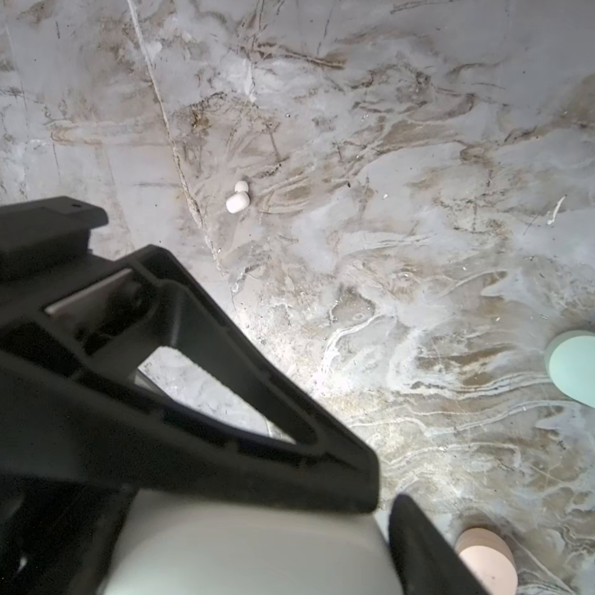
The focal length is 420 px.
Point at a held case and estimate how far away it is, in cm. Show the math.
Location: (253, 577)
Edges: (109, 573), (396, 573)
Apparent size = 396 - 109 = 287 px
True size ≈ 5.3 cm
Distance from the camera = focal length × true size / apparent size = 420 × 5.3 / 287 = 7.8 cm
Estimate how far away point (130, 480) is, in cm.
7.1
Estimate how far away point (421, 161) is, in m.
0.310
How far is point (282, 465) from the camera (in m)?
0.078
